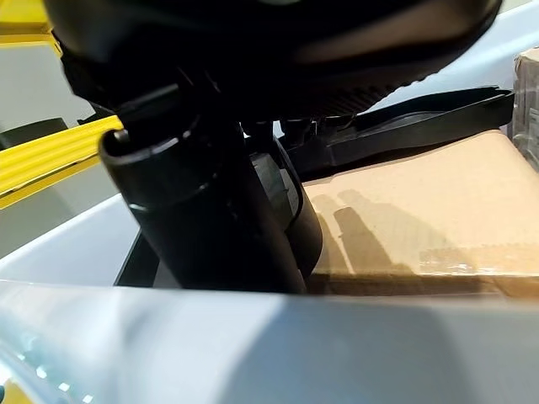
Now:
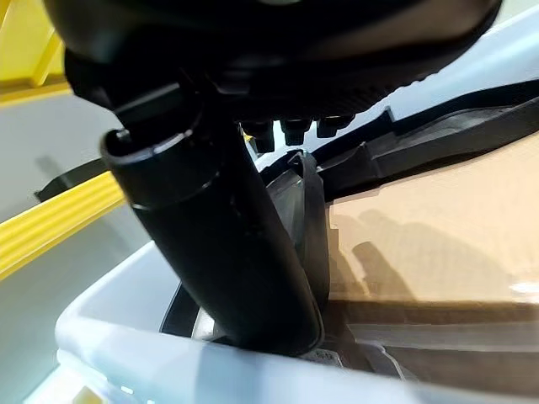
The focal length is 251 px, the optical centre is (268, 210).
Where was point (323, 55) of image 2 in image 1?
on the gripper
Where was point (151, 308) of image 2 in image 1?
[76, 277]
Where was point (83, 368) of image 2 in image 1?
out of view
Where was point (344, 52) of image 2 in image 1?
on the gripper
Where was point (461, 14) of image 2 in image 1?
on the gripper
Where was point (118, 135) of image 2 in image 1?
on the gripper
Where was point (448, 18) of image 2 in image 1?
on the gripper
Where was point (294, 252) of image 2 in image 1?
on the gripper
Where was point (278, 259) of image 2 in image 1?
on the gripper
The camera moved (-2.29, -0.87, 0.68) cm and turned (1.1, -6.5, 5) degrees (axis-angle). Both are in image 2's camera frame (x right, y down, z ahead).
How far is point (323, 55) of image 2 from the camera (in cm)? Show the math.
Same point in image 1: it moves with the camera, so can't triangulate
Depth by eye ≈ 5.2 cm
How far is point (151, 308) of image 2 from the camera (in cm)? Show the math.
Same point in image 1: (76, 277)
Lens distortion: small
Without the rotation = (76, 277) rotated by (-1.1, 6.5, -5) degrees = (123, 291)
Shift in x = 123 - 151 = -28 px
Pixels from centre = 123 - 268 = -145 px
Depth = (focal length · move right - pixels from centre · move ahead) / shift = (251 · (-2.29) - (-145) · 0.68) / (-28) = (-574.79 - (-98.6)) / (-28) = -476.19 / (-28) = 17.0 cm
